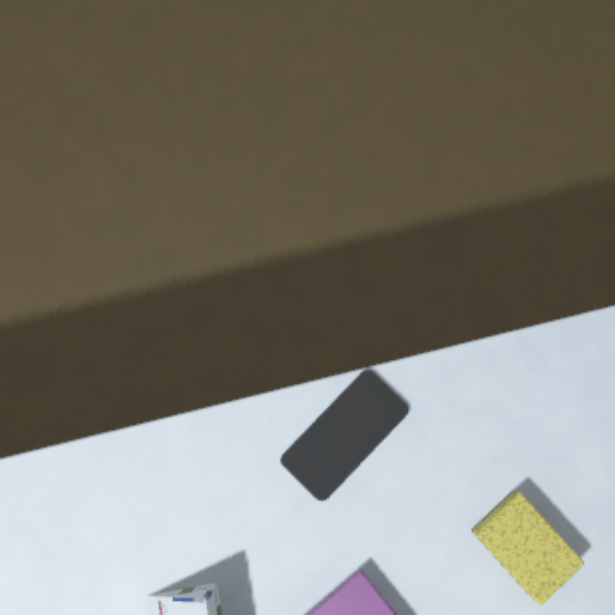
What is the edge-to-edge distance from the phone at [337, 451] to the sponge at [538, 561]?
about 0.14 m
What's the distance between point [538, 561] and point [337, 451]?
about 0.25 m
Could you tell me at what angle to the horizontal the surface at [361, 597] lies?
about 0°
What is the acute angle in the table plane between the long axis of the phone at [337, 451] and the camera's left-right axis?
about 46°
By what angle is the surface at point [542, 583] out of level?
about 0°
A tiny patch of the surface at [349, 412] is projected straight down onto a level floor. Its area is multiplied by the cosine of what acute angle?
about 0°
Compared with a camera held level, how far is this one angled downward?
about 82°
